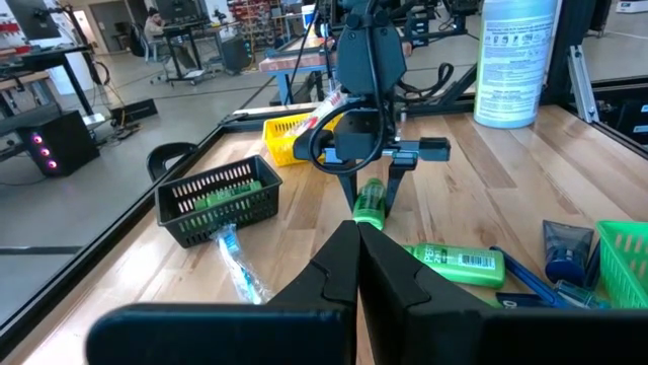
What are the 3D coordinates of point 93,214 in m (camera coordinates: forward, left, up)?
(2.300, 1.646, -0.205)

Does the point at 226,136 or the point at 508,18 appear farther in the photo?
the point at 226,136

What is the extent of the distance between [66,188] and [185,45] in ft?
10.57

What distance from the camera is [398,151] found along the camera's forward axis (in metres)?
0.38

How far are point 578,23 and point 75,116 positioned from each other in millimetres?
3747

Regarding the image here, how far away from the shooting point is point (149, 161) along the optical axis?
2.046 ft

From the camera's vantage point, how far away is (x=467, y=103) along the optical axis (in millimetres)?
687

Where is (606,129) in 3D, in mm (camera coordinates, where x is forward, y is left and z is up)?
(543, -471, 94)

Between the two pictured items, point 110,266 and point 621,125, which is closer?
point 110,266

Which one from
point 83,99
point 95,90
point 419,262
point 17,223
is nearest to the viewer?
point 419,262

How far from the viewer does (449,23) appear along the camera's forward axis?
1.68m

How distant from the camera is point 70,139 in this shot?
2.99m

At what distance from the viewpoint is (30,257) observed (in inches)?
76.68

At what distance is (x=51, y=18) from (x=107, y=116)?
1.02m

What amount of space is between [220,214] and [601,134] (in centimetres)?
60.9

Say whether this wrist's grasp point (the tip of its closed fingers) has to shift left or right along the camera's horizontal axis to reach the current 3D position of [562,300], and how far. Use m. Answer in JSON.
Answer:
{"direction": "right", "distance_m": 0.179}

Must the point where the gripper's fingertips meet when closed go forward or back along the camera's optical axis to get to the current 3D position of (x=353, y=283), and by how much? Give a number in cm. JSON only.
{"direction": "back", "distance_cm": 4.4}

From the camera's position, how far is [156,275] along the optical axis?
38.3 centimetres

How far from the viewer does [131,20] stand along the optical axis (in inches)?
186.96

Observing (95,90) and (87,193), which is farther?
(95,90)

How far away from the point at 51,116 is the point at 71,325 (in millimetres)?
3465

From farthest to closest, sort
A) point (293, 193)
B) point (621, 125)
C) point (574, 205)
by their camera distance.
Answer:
point (621, 125) → point (293, 193) → point (574, 205)

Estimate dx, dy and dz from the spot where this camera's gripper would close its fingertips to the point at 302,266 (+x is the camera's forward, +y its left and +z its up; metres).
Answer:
(0.255, 0.037, -0.070)

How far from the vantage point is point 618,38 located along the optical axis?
4.16m

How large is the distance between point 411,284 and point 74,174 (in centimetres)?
373.3

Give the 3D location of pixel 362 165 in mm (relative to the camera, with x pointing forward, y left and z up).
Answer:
(348, -39, 21)

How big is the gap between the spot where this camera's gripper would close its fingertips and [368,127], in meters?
0.24
